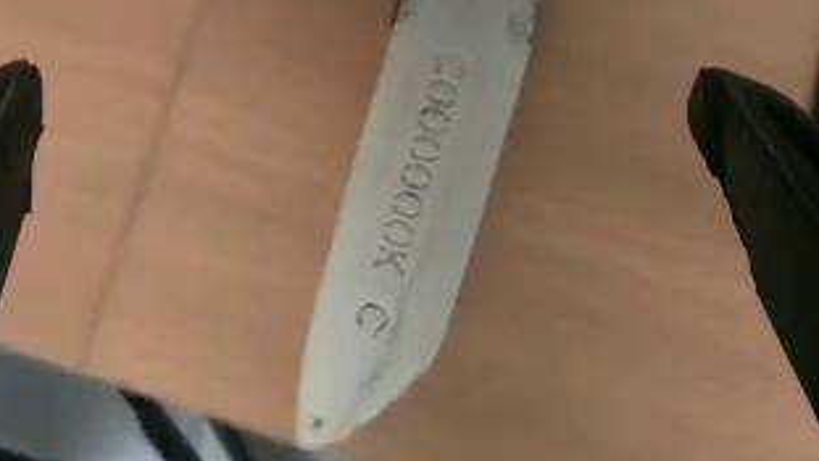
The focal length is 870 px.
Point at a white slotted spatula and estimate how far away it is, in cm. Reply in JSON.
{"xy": [446, 96], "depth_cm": 29.3}
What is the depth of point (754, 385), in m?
0.291
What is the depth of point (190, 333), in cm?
30.1
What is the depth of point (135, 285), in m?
0.304
